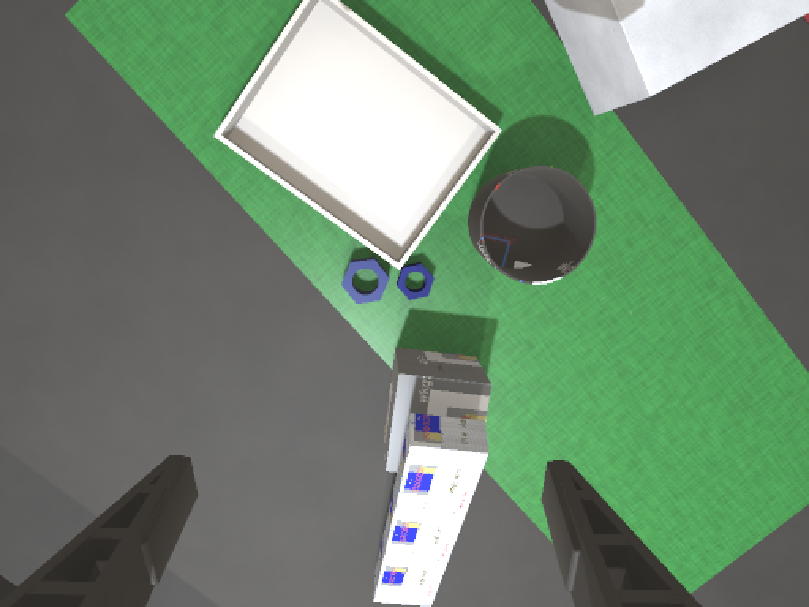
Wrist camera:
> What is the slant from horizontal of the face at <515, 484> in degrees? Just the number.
0
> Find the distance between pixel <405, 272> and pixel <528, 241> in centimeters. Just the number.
10.1
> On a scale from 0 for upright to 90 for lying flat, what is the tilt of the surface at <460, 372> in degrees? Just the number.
0
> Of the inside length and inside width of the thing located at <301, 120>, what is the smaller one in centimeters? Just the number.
11.8
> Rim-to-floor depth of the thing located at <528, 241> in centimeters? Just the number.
6.1
